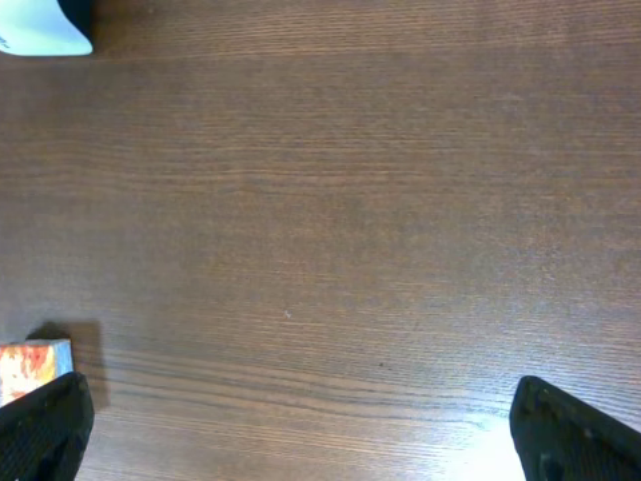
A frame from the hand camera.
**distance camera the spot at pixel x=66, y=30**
roughly 306 mm

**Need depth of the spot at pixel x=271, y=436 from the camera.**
roughly 340 mm

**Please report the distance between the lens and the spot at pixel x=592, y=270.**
roughly 313 mm

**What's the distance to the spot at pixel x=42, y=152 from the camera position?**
roughly 353 mm

